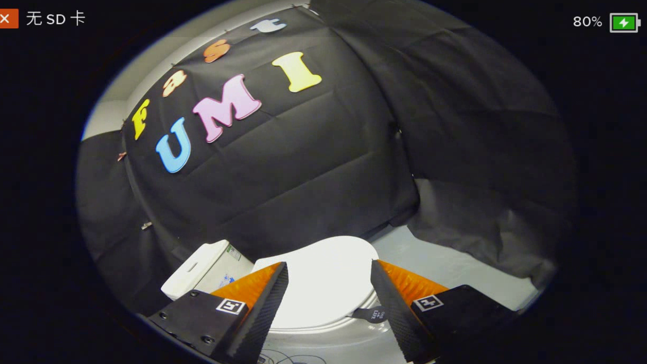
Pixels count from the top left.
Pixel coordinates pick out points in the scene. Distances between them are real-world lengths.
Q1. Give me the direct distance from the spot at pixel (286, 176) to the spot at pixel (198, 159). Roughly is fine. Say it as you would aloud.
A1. Five hundred ten millimetres

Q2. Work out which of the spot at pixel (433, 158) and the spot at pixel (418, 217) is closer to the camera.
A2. The spot at pixel (433, 158)

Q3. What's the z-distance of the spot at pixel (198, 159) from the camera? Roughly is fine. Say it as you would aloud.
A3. Seven hundred forty-one millimetres

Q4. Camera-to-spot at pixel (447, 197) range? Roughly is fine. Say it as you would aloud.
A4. Six hundred eighty-four millimetres

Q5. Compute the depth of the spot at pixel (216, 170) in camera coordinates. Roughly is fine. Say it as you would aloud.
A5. Seven hundred fifty-six millimetres

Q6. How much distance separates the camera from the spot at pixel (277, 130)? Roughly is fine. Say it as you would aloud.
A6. Seven hundred thirty-six millimetres

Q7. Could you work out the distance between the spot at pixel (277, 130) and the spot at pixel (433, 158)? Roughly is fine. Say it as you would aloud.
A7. Seven hundred twenty-one millimetres

